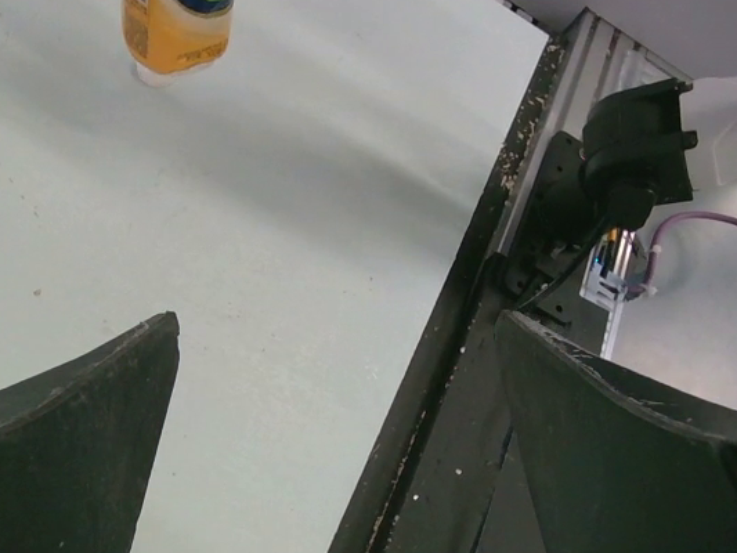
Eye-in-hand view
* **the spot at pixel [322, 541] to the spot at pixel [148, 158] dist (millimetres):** 298
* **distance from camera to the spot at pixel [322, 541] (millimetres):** 352
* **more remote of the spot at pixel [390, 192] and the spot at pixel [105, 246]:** spot at pixel [390, 192]
